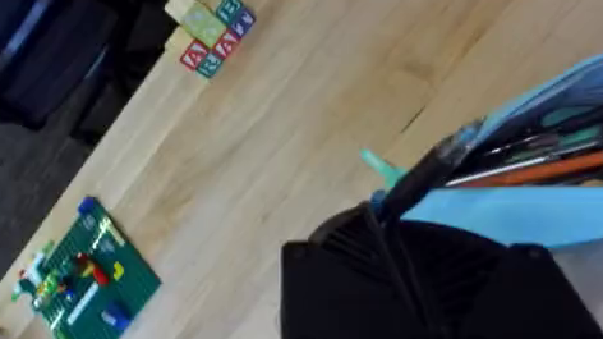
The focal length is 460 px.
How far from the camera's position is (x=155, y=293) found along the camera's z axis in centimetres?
52.2

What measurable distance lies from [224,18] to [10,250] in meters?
1.972

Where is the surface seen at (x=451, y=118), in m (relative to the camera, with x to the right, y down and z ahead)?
(0.137, -0.046, 0.439)

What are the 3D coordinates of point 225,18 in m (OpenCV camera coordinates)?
(-0.084, -0.166, 0.520)

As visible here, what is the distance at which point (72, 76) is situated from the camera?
1386 mm

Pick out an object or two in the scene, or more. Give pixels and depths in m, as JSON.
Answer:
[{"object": "green brick plate", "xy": [87, 280], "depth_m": 0.560}, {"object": "slim black pen", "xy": [515, 145], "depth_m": 0.382}, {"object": "bag", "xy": [584, 211], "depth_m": 0.310}]

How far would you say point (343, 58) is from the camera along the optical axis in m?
0.497

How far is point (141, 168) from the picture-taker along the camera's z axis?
0.575 meters

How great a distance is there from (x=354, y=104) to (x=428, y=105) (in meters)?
0.073

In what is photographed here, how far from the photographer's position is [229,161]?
1.720ft

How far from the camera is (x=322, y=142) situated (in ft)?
1.587

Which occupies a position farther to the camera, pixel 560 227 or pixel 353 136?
pixel 353 136

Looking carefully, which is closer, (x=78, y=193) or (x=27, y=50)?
(x=78, y=193)

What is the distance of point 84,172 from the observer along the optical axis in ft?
2.008

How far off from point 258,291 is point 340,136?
0.179 metres

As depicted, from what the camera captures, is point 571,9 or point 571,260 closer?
point 571,260

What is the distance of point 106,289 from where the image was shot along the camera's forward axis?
54.7 cm

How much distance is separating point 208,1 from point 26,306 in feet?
1.524
